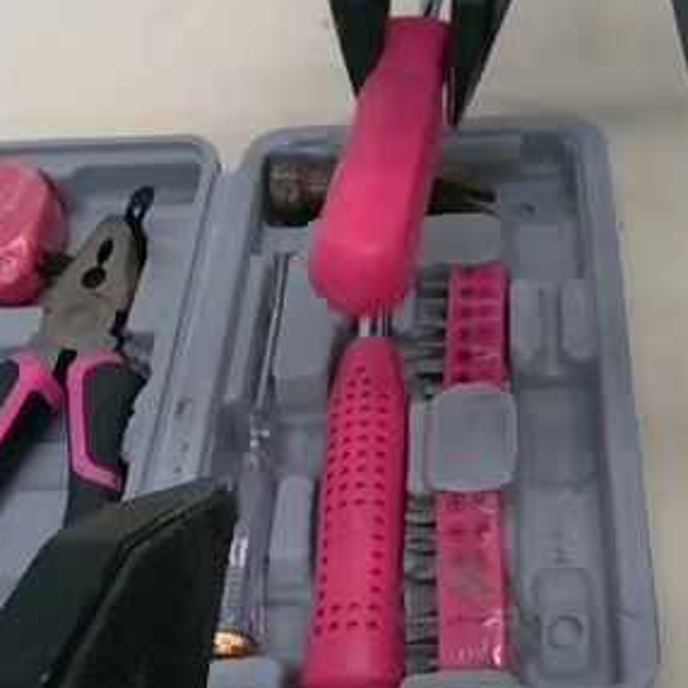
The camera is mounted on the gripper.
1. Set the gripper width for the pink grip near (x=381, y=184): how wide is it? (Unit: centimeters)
2.0 centimeters
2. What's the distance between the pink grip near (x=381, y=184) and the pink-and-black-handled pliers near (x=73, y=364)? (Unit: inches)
4.8 inches
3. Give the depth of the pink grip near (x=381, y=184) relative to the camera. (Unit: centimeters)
19.0 centimeters
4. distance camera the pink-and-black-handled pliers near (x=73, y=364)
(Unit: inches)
10.3 inches
